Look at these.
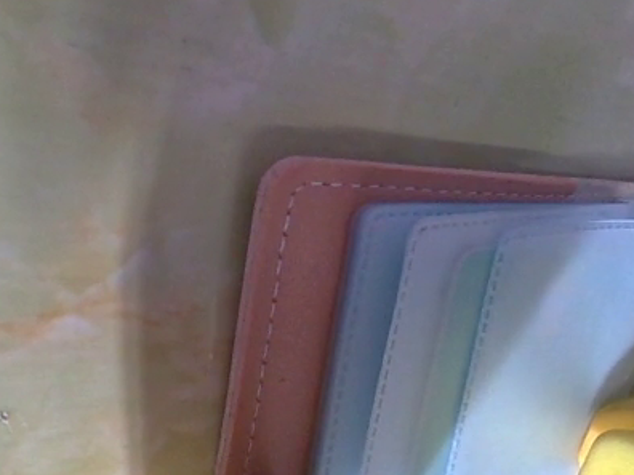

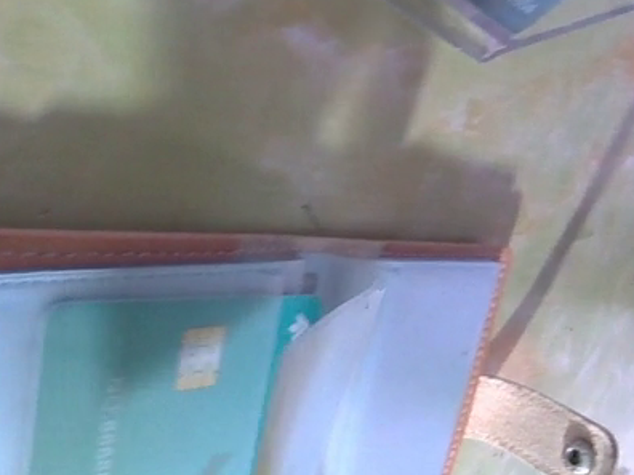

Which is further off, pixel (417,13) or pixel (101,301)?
pixel (417,13)
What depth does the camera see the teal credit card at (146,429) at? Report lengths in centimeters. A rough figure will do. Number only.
11
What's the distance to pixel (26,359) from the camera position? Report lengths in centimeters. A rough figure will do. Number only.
9
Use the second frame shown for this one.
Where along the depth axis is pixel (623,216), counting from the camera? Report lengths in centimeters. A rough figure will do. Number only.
26
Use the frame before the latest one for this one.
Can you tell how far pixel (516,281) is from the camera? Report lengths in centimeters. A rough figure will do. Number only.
10
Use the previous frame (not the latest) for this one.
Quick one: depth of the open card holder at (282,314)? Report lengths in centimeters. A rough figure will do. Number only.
8
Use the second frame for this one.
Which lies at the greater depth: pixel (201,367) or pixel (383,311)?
pixel (383,311)
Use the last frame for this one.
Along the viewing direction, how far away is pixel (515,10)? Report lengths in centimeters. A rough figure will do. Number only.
14
